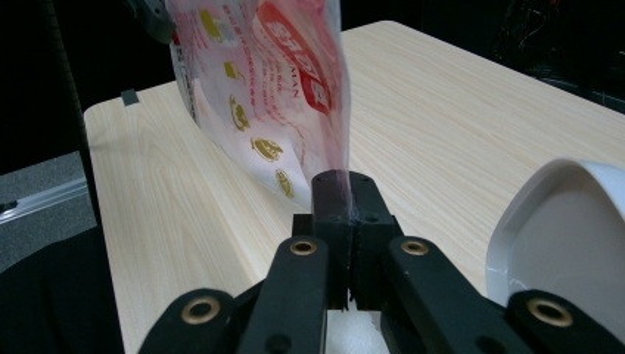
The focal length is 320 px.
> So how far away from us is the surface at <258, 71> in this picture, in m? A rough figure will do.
Close to 0.14 metres.
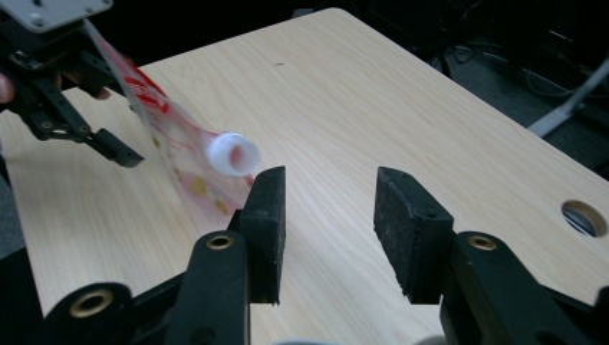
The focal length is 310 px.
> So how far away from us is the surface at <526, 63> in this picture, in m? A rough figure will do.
Close to 1.52 metres.
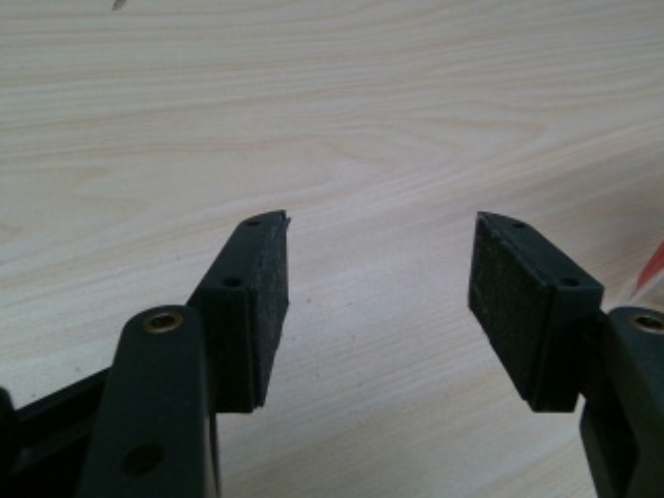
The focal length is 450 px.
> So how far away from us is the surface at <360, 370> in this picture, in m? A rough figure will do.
Close to 0.14 metres.
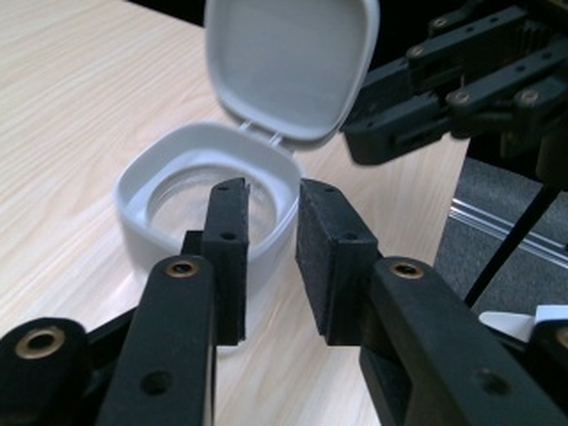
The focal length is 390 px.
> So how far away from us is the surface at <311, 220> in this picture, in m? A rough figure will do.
Close to 0.10 metres.
